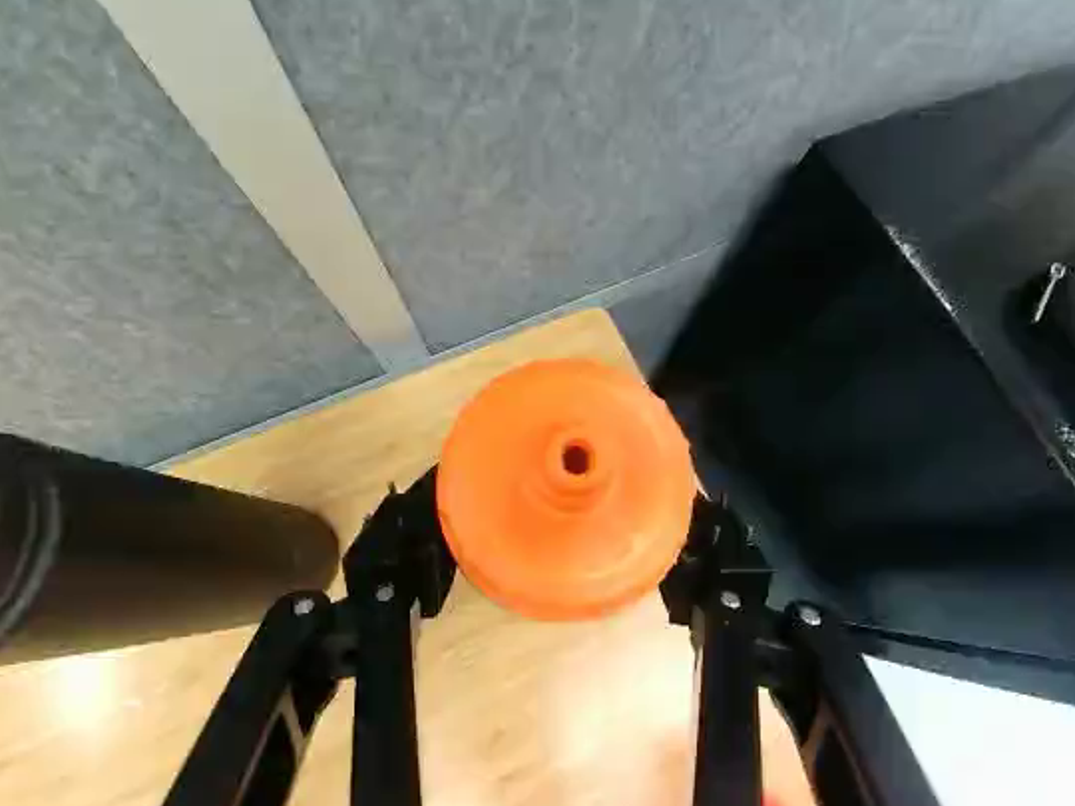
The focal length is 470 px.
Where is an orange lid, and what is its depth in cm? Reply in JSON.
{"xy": [566, 482], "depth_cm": 10.3}
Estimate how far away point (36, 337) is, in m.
0.231
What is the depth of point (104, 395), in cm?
28.9
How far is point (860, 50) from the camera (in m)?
0.303
